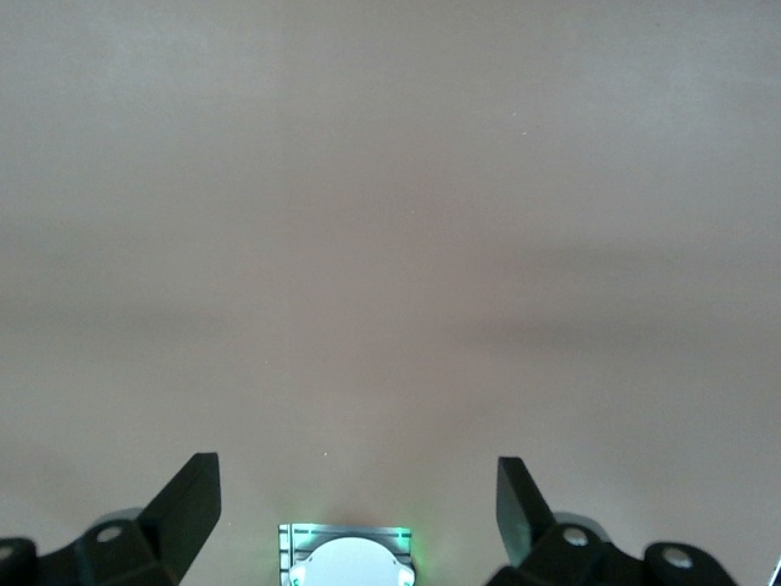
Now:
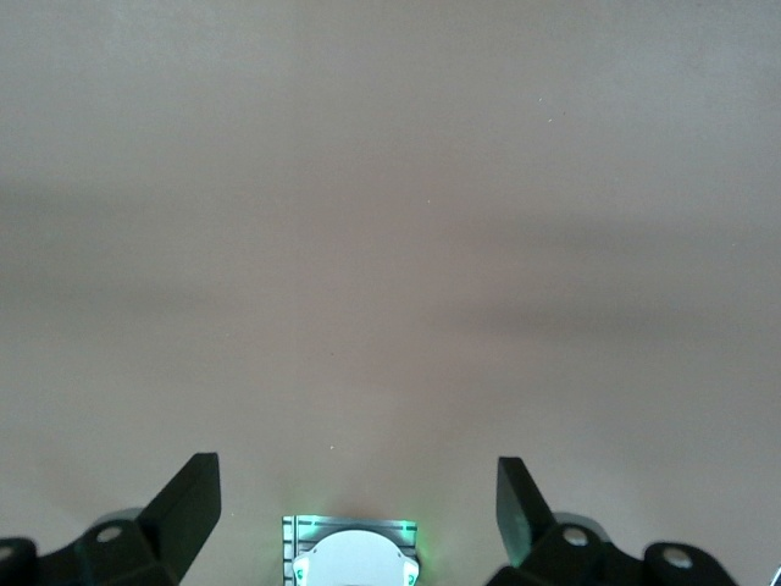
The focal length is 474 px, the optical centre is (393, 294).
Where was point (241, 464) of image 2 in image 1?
[237, 472]
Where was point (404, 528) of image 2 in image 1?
[399, 535]
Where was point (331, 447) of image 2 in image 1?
[325, 453]
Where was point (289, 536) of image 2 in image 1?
[286, 545]
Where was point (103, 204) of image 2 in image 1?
[104, 220]
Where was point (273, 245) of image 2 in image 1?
[266, 257]
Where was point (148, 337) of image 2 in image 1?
[146, 348]
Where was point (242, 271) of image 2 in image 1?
[236, 282]
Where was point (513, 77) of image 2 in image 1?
[487, 94]
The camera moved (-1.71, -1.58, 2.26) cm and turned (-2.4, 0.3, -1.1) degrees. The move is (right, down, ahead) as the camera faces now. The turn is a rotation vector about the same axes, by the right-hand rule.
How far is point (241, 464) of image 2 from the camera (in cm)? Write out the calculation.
Match in image 1: (237, 472)
Lens distortion: small
Corrected for the turn = (237, 472) rotated by (2.4, -0.3, 1.1) degrees = (233, 447)
Parallax in y = 447 − 464 = -17 px
Pixels from centre = 447 − 294 = 153 px
Depth = (focal length × move down − pixels from centre × move ahead) ÷ parallax = (474 × (-1.58) − 153 × 2.26) ÷ (-17) = (-748.92 − 345.78) ÷ (-17) = -1094.7 ÷ (-17) = 64.4 cm
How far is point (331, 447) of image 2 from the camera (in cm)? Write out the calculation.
Match in image 1: (325, 453)
Lens distortion: small
Corrected for the turn = (325, 453) rotated by (2.4, -0.3, 1.1) degrees = (321, 430)
Parallax in y = 430 − 447 = -17 px
Pixels from centre = 430 − 294 = 136 px
Depth = (focal length × move down − pixels from centre × move ahead) ÷ parallax = (474 × (-1.58) − 136 × 2.26) ÷ (-17) = (-748.92 − 307.36) ÷ (-17) = -1056.28 ÷ (-17) = 62.1 cm
